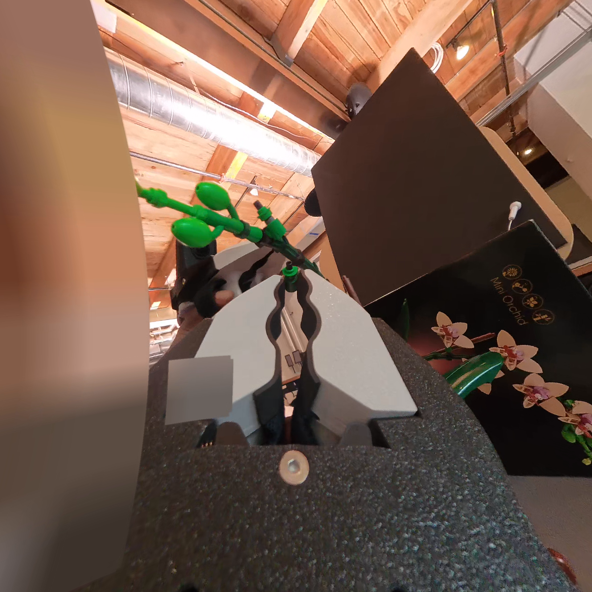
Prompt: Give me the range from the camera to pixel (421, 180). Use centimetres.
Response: That's 38.8 cm.

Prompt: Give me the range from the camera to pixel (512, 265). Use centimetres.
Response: That's 20.4 cm.

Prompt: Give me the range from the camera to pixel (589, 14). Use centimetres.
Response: That's 281.7 cm.

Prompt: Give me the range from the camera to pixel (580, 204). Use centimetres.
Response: That's 437.7 cm.

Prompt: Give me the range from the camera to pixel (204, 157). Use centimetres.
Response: That's 295.0 cm.

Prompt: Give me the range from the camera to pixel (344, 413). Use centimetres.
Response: That's 6.6 cm.

